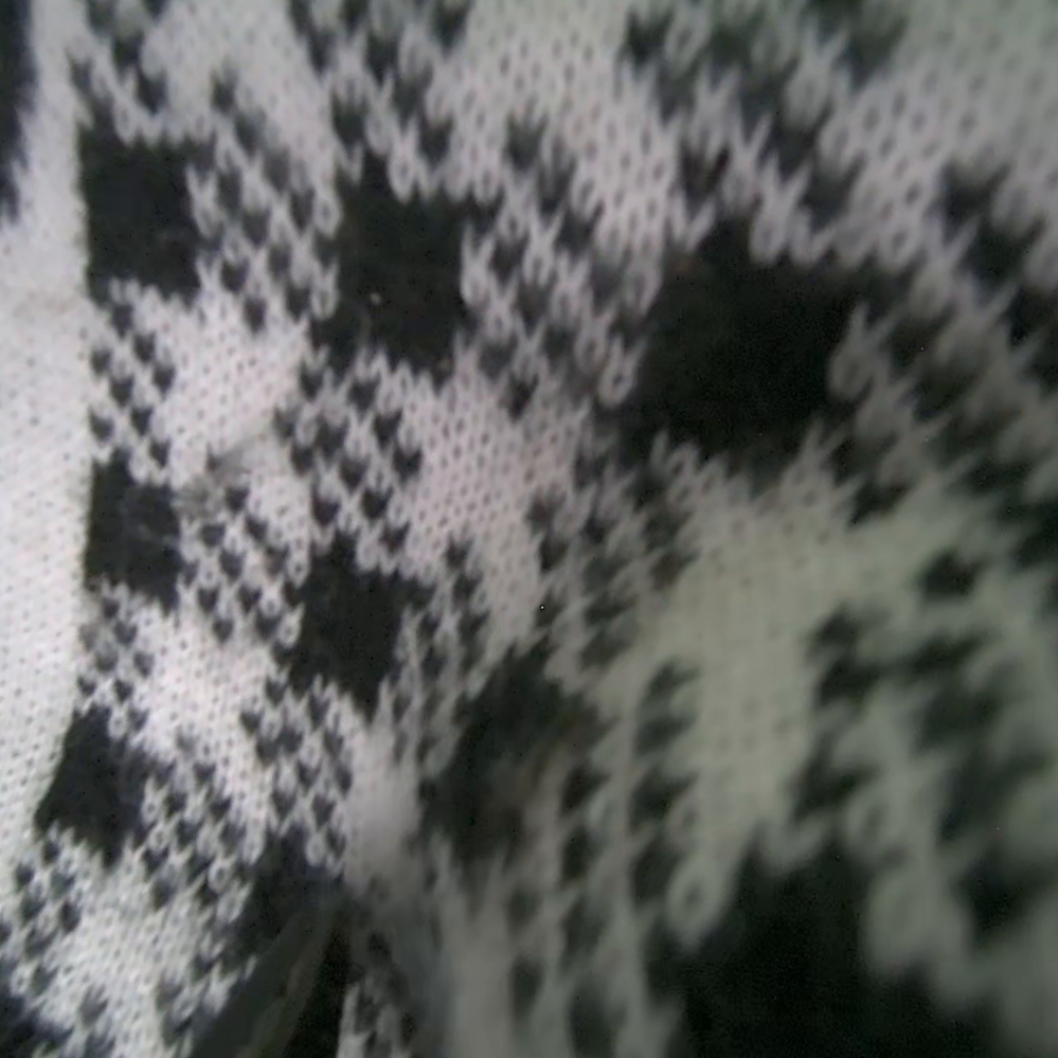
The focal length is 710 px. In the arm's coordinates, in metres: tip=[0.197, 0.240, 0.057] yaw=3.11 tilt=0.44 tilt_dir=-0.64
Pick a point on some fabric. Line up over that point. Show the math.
Fabric: pixel (666, 443)
Going straight down, the gripper lands at: (505, 951)
Gap right in the picture ≈ 0.018 m
Gap up in the picture ≈ 0.064 m
Picture right, in the arm's axes = (cos(yaw), sin(yaw)) = (cos(3.11), sin(3.11)) = (-1.000, 0.032)
Picture up, in the arm's axes = (-sin(yaw), cos(yaw)) = (-0.032, -1.000)
Move = gap right × picture right + gap up × picture up = 0.018 × (-1.000, 0.032) + 0.064 × (-0.032, -1.000) = (-0.020, -0.063) m
Goal = tip + move = (0.197, 0.240) + (-0.020, -0.063) = (0.177, 0.177) m
Distance to move = √((-0.020)² + (-0.063)²) = 0.066 m
Lined up before moving (within 0.02 m)? 0.066 ≥ 0.02, so no
